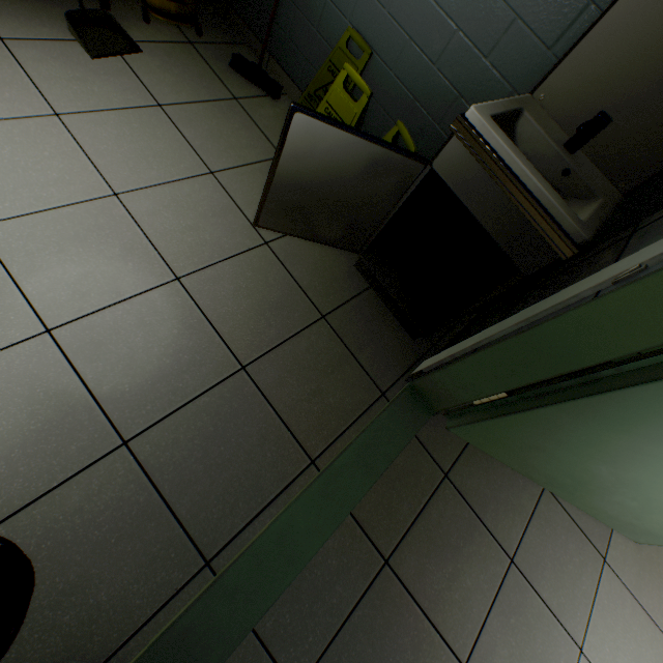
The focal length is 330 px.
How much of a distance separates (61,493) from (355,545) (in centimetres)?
106

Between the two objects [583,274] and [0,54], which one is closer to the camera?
[583,274]

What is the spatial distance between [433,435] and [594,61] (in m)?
1.71

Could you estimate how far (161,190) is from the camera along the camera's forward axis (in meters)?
1.64

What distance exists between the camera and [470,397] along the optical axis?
1509 mm

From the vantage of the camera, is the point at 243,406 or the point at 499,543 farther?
the point at 499,543

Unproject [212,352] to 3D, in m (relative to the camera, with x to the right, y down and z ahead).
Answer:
(-0.51, 0.09, 1.42)

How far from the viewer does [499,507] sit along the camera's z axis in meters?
1.70

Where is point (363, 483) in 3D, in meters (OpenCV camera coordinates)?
(0.14, 0.65, 1.43)

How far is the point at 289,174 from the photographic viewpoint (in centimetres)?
138

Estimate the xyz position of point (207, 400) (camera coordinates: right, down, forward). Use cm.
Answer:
(-50, 28, 133)

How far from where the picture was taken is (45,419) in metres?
1.10

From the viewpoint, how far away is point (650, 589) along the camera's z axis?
6.21ft

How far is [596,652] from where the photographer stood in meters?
1.59

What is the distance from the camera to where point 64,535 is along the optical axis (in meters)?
1.01

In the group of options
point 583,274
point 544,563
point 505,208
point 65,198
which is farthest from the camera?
point 544,563

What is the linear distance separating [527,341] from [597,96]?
40.9 inches

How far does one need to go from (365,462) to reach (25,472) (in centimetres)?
120

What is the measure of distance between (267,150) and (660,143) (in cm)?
188

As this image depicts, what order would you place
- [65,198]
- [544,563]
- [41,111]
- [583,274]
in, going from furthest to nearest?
[544,563] > [41,111] > [65,198] > [583,274]

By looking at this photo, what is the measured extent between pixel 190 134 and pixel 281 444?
5.74 ft

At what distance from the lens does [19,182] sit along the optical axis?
1376mm

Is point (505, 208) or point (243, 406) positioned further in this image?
point (243, 406)
